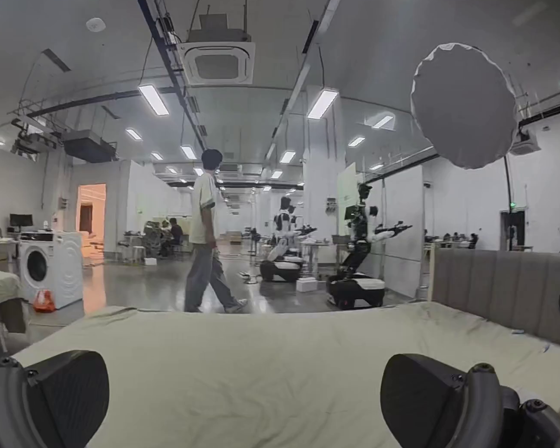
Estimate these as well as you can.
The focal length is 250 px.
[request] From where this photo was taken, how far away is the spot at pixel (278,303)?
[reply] roughly 3.06 m
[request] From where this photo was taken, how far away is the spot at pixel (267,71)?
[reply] roughly 5.81 m
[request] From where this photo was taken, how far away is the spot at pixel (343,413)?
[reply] roughly 0.44 m
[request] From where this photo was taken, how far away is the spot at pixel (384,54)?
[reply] roughly 4.75 m
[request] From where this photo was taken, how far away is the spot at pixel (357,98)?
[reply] roughly 6.96 m
